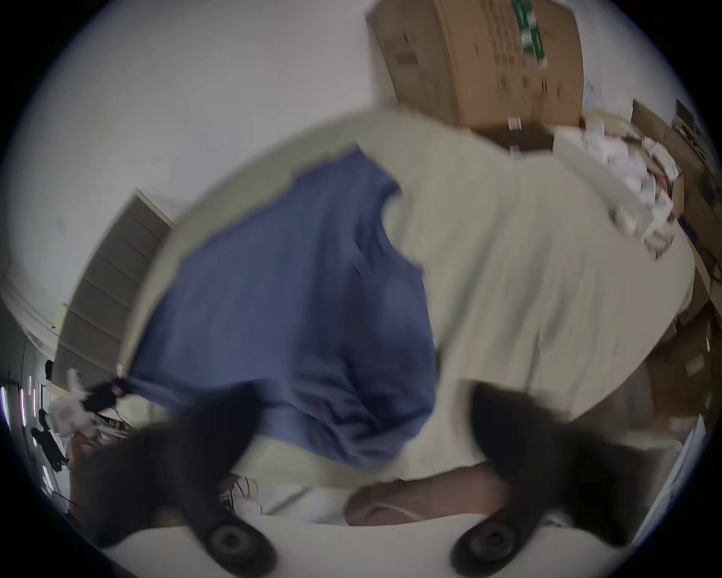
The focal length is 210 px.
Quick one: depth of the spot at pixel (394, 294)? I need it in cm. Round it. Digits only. 23
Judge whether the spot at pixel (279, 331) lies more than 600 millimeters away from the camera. no
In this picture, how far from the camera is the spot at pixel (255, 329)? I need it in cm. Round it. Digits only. 27
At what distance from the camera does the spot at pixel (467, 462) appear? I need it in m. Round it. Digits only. 0.13
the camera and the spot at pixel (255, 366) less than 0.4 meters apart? yes
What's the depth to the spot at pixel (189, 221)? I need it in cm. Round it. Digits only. 73
